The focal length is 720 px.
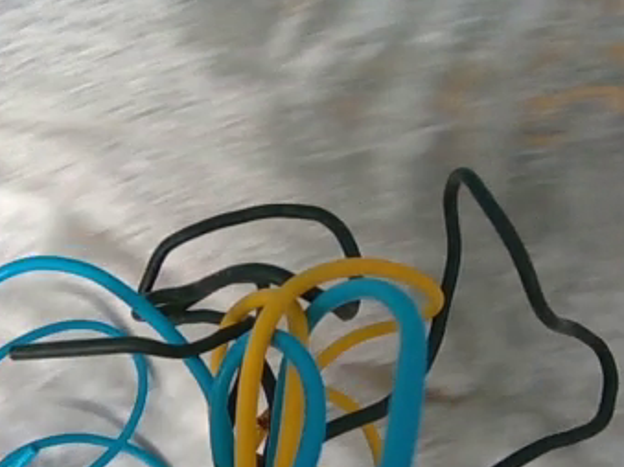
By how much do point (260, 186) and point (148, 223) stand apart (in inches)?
0.91

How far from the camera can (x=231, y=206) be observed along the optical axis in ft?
0.429

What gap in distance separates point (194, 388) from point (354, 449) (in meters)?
0.031

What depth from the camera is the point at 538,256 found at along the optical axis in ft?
0.397

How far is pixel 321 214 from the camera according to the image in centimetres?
12.7

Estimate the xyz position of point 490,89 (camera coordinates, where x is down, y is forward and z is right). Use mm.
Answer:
(-24, 121, 29)

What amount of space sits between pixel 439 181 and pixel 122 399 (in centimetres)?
7.3

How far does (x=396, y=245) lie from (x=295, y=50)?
0.126ft

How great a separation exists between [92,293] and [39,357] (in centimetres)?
1.6

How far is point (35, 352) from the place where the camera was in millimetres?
135

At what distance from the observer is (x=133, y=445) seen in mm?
137

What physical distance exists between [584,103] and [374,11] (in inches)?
1.46

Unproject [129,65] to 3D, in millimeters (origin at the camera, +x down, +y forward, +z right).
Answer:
(-32, 133, -34)

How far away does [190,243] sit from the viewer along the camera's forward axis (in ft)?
0.435

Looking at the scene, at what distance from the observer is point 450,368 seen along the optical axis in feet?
0.409

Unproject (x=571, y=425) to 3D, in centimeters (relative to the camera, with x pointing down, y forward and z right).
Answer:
(3.2, 12.1, 4.2)

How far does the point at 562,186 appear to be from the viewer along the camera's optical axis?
12.0cm

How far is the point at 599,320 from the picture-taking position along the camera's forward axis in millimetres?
120
